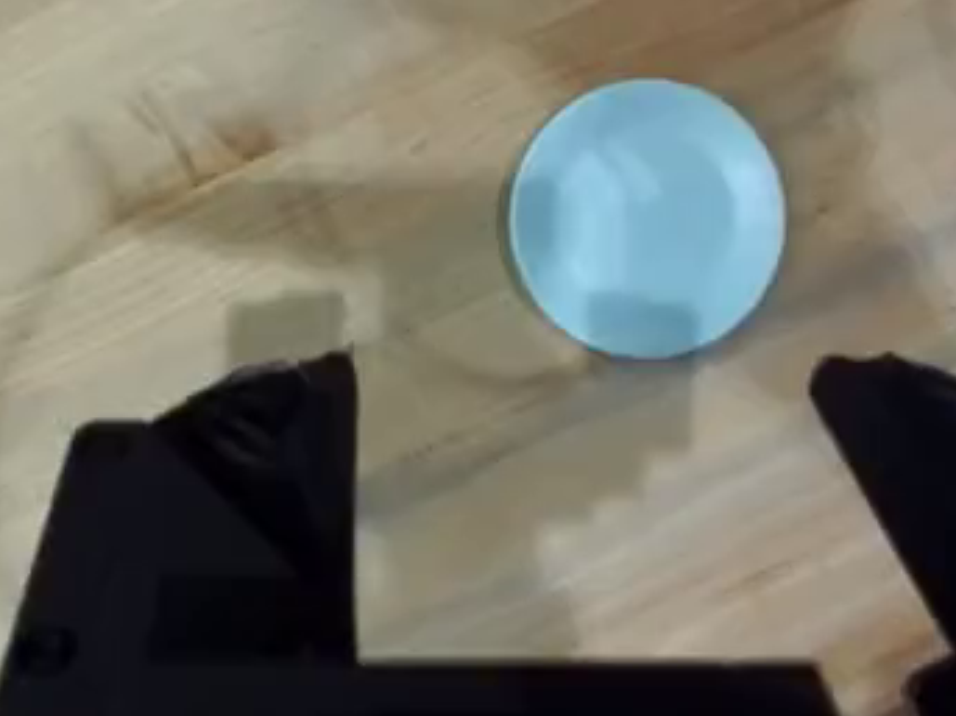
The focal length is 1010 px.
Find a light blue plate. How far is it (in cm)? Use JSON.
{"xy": [648, 199], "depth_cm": 42.2}
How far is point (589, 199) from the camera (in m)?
0.421
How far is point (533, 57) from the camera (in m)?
0.424
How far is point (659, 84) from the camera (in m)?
0.419
